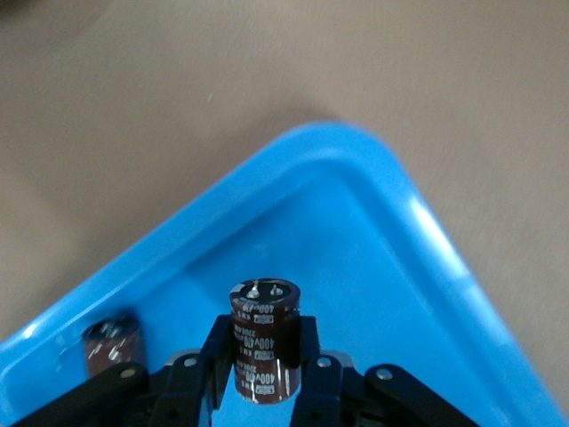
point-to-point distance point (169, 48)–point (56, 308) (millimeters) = 143
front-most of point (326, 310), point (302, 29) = point (302, 29)
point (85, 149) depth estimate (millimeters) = 187
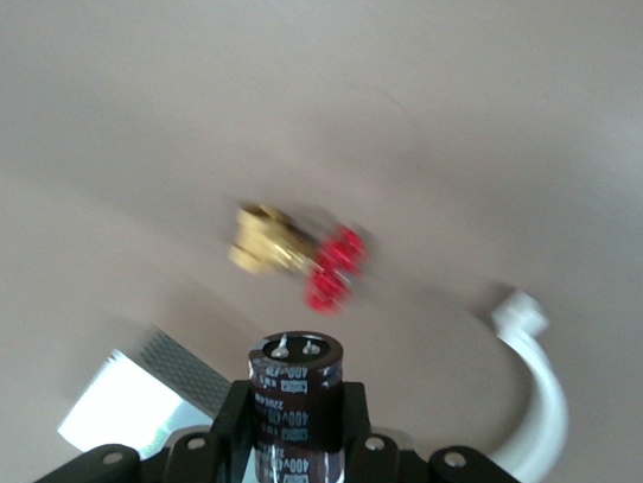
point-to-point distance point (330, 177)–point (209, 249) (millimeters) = 94
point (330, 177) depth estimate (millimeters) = 273
